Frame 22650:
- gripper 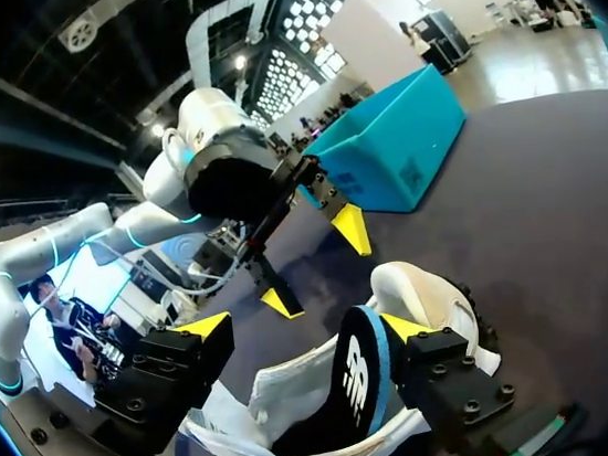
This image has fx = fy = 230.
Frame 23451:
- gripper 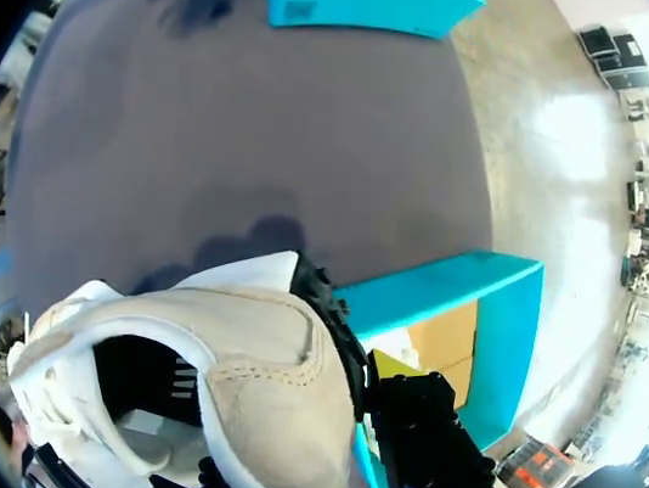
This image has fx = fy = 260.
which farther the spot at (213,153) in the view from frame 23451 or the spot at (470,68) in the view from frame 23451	spot at (470,68) in the view from frame 23451
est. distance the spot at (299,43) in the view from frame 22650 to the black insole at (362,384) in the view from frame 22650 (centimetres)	718
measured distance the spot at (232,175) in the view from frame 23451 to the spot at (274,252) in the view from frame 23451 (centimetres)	11
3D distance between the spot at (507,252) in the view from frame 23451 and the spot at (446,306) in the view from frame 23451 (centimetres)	164
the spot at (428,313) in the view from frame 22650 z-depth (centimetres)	9
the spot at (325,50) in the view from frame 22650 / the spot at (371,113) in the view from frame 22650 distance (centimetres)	608
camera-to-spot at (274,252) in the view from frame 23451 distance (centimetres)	32
